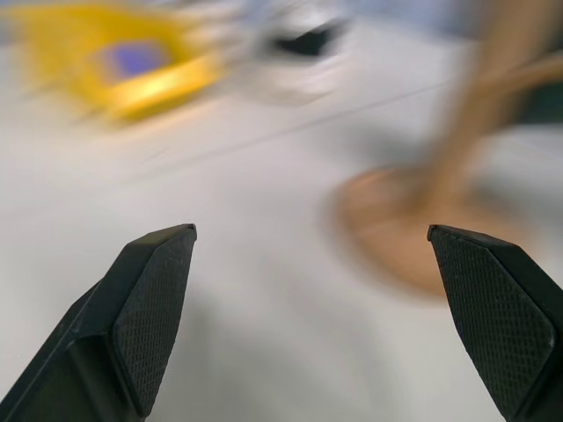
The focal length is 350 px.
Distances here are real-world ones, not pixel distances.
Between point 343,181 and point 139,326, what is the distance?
0.23 metres

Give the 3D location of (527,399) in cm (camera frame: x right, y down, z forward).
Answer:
(4.4, 3.4, 6.2)

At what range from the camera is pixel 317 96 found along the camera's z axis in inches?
15.78

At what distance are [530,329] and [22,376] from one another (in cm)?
8.6

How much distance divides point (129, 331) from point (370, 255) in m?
0.17

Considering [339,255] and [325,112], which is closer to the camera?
[339,255]

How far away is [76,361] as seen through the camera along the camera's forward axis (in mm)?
55

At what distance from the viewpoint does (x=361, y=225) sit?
0.23 meters

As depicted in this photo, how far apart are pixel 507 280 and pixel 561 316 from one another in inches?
0.42

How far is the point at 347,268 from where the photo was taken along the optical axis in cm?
20.6

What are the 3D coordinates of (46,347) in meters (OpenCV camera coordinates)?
(-0.039, 0.022, 0.056)

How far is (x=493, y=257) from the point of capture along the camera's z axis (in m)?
0.07

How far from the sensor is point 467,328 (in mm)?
84

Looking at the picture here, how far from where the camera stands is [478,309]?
7.9 cm

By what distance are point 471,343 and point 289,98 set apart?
0.35 meters

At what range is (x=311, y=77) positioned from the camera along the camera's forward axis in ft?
1.32

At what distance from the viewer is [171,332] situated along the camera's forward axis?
0.262 feet

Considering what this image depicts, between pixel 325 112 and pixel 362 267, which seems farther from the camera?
pixel 325 112

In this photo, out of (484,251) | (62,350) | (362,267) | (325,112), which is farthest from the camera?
(325,112)

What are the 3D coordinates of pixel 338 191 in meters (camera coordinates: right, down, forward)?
(0.043, -0.016, 0.266)

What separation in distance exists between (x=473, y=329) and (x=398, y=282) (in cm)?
12.0

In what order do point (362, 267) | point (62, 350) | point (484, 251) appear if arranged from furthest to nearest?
1. point (362, 267)
2. point (484, 251)
3. point (62, 350)

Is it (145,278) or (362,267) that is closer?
(145,278)
